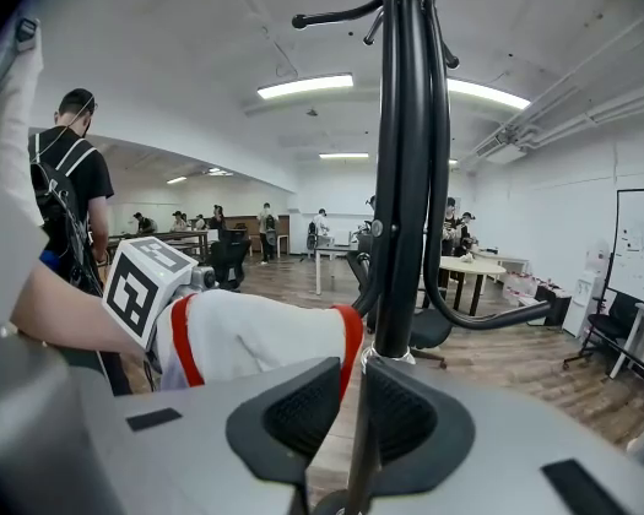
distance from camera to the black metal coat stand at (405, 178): 0.12 m
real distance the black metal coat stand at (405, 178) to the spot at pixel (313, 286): 3.27 m
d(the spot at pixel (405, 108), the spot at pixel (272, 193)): 5.77 m
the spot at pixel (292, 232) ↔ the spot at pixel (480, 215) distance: 5.63 m
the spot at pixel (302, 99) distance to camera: 2.89 m
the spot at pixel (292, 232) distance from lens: 5.84 m
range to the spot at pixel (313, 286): 3.33 m
